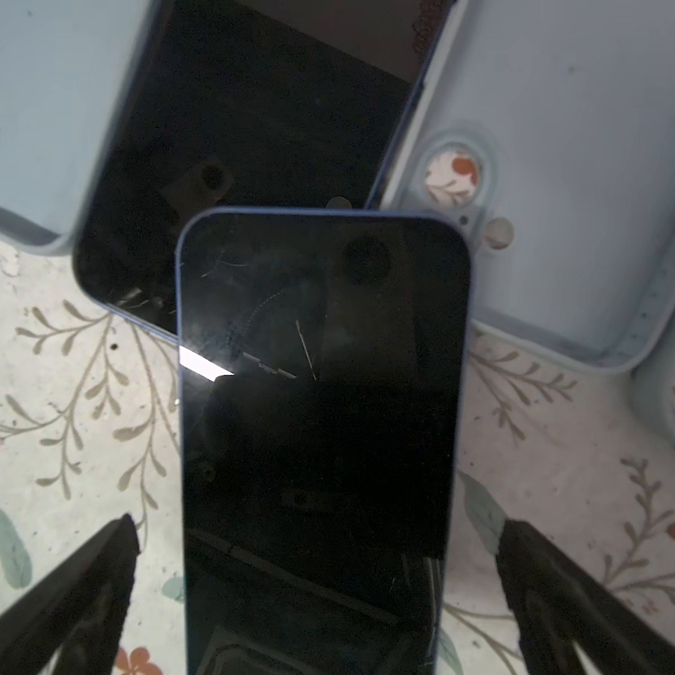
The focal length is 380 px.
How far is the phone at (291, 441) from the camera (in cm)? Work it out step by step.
True size ≈ 6.8 cm
Endpoints: (181, 441), (454, 441)
Apparent size = 454 - 181 = 273 px
Depth = focal length * true size / apparent size = 380 * 6.8 / 273 = 9.5 cm
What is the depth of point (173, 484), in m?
0.121
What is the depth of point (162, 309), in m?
0.109
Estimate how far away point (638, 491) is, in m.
0.107
